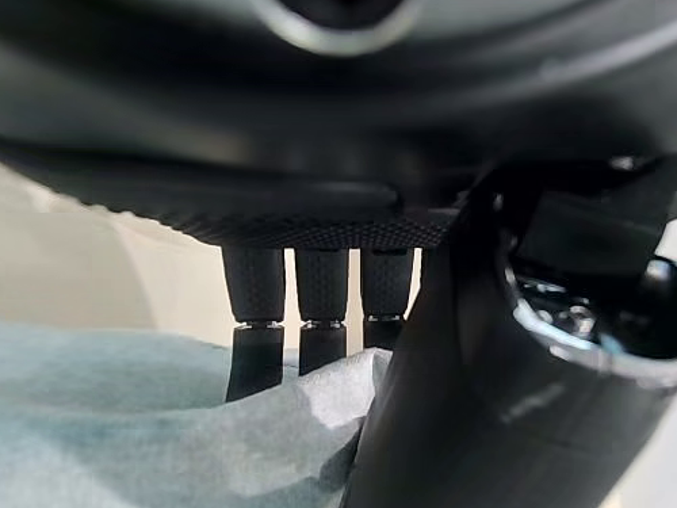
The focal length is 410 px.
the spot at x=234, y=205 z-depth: 8.0 cm.
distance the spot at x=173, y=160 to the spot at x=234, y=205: 1.3 cm.
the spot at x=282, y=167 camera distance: 7.0 cm.
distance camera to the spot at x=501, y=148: 6.1 cm.
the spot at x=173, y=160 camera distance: 7.0 cm.
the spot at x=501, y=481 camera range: 7.2 cm.
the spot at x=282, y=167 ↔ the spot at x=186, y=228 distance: 3.7 cm.
